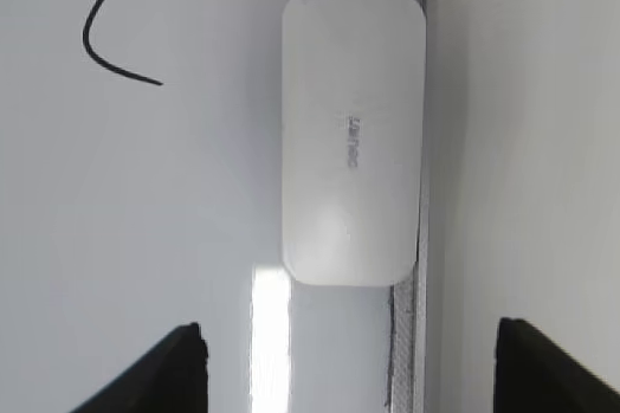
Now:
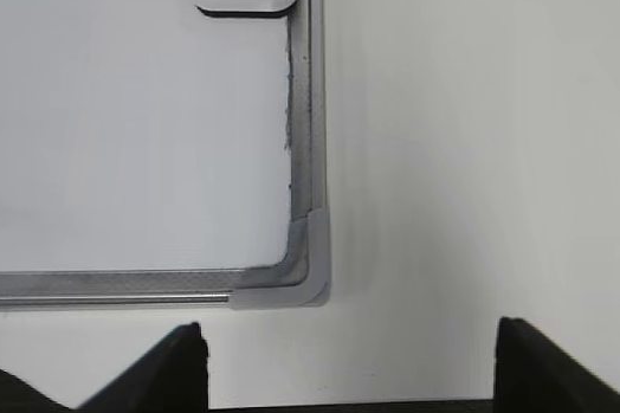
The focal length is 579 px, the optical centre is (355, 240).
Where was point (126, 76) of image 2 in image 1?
[230, 331]
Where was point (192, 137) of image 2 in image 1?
[296, 394]
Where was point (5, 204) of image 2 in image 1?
out of view
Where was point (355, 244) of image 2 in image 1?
out of view
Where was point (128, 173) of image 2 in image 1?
out of view
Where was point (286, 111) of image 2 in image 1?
[387, 368]
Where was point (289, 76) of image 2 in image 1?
[390, 331]
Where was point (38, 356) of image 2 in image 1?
out of view
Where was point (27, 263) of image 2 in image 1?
out of view
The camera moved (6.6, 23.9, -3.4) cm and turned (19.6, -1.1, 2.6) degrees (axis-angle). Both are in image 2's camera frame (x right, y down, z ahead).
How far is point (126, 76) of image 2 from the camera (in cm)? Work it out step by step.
In image 1: (230, 331)
Lens distortion: small
Without the rotation = (230, 331) rotated by (-19.6, 1.1, -2.6) degrees = (236, 560)
Disparity in y = 560 − 76 = 484 px
Pixels from centre = 560 − 240 = 320 px
Depth = (focal length × move down − pixels from centre × move ahead) ÷ disparity = (579 × 23.9 − 320 × (-3.4)) ÷ 484 = (13838.1 − (-1088)) ÷ 484 = 14926.1 ÷ 484 = 30.8 cm
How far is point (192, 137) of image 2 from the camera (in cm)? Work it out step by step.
In image 1: (296, 394)
Lens distortion: small
Without the rotation = (296, 394) rotated by (-19.6, 1.1, -2.6) degrees = (311, 640)
Disparity in y = 640 − 137 = 503 px
Pixels from centre = 640 − 240 = 400 px
Depth = (focal length × move down − pixels from centre × move ahead) ÷ disparity = (579 × 23.9 − 400 × (-3.4)) ÷ 503 = (13838.1 − (-1360)) ÷ 503 = 15198.1 ÷ 503 = 30.2 cm
